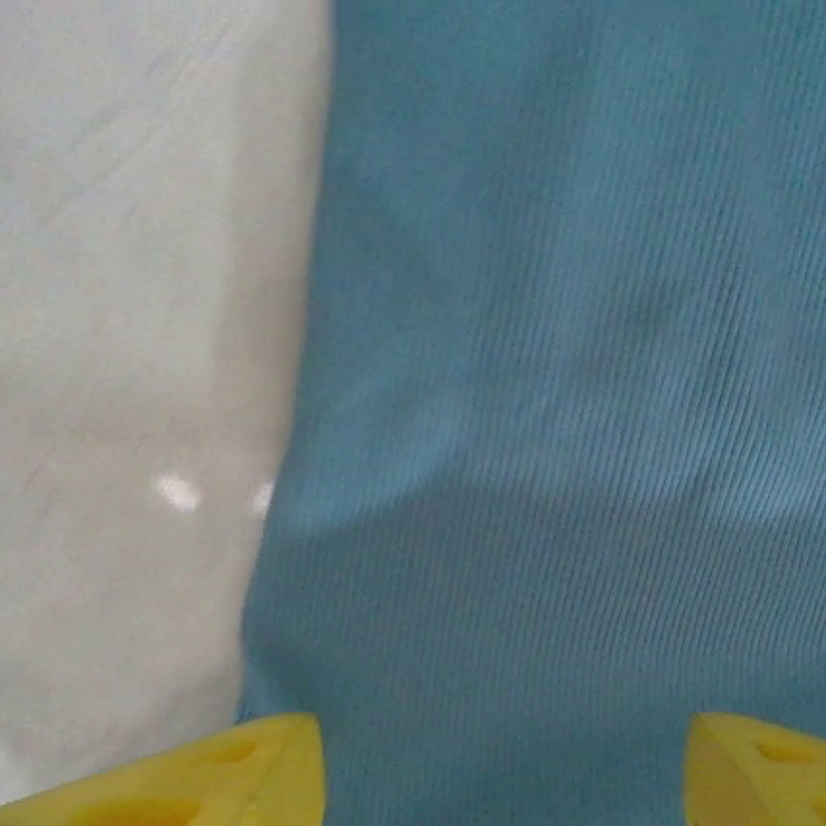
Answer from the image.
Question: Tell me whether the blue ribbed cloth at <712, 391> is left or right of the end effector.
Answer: Hmm, right.

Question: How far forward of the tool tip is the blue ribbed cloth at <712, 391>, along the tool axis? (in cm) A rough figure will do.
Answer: Close to 6 cm.

